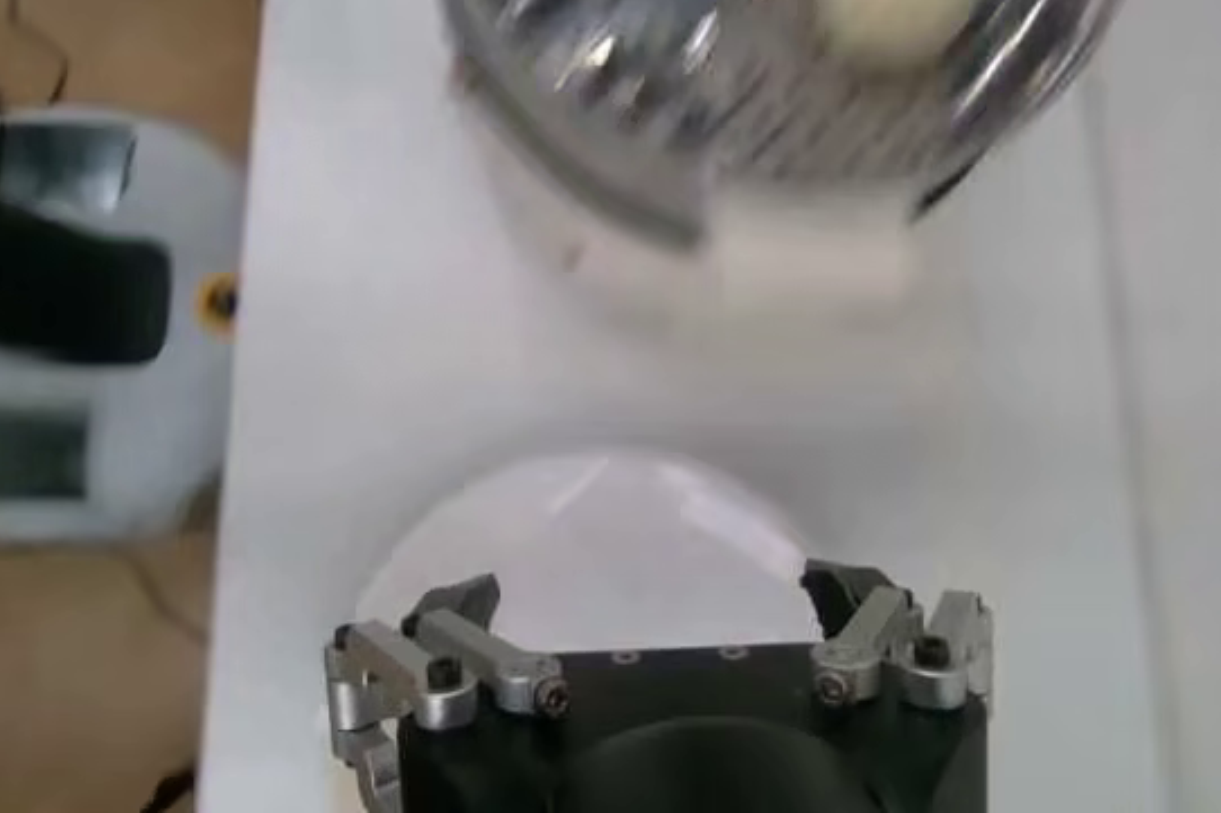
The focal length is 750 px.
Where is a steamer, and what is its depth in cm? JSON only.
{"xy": [764, 97], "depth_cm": 36.0}
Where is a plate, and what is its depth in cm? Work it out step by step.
Position in the image: (586, 537)
Endpoints: (388, 559), (796, 544)
Size in the image = √((796 - 388)² + (559 - 544)²) = 408 px
Physical size ≈ 24.5 cm
Distance = focal length × physical size / size in the image = 750 × 24.5 / 408 = 45.0 cm
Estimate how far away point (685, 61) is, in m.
0.36
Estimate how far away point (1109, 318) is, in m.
0.54
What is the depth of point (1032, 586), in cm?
50.0
